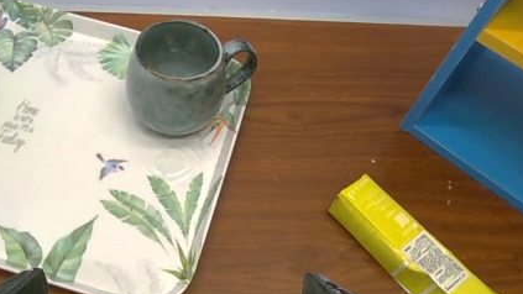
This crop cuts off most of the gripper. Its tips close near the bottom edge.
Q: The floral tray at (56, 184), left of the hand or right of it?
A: left
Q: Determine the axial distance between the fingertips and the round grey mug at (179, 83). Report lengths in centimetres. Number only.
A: 27.6
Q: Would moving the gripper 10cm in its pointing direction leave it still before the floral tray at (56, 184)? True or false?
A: true
